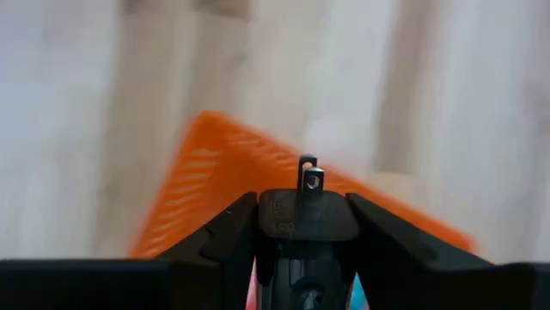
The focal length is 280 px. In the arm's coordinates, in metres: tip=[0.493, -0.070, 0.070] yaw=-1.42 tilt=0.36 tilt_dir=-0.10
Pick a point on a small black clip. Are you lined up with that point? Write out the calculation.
Small black clip: pixel (307, 220)
Going straight down, the gripper lands at: (302, 204)
Gap right in the image: about -0.004 m
Gap up in the image: about 0.001 m
Image right, in the arm's axes = (cos(yaw), sin(yaw)) = (cos(-1.42), sin(-1.42)) = (0.150, -0.989)
Image up, in the arm's axes = (-sin(yaw), cos(yaw)) = (0.989, 0.150)
Move = gap right * image right + gap up * image up = -0.004 * (0.150, -0.989) + 0.001 * (0.989, 0.150) = (0.000, 0.004) m
Target = tip + move = (0.493, -0.070) + (0.000, 0.004) = (0.493, -0.066) m
Length of the move = sqrt(0.000^2 + 0.004^2) = 0.004 m
Lined up (within 0.02 m)? 0.004 < 0.02, so yes
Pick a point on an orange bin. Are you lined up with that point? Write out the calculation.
Orange bin: pixel (206, 185)
Going straight down, the gripper lands at: (302, 204)
Gap right in the image: about -0.048 m
Gap up in the image: about -0.002 m
Image right, in the arm's axes = (cos(yaw), sin(yaw)) = (cos(-1.42), sin(-1.42)) = (0.150, -0.989)
Image up, in the arm's axes = (-sin(yaw), cos(yaw)) = (0.989, 0.150)
Move = gap right * image right + gap up * image up = -0.048 * (0.150, -0.989) + (-0.002) * (0.989, 0.150) = (-0.009, 0.047) m
Target = tip + move = (0.493, -0.070) + (-0.009, 0.047) = (0.484, -0.023) m
Length of the move = sqrt((-0.009)^2 + 0.047^2) = 0.048 m
Lined up (within 0.02 m)? 0.048 >= 0.02, so no
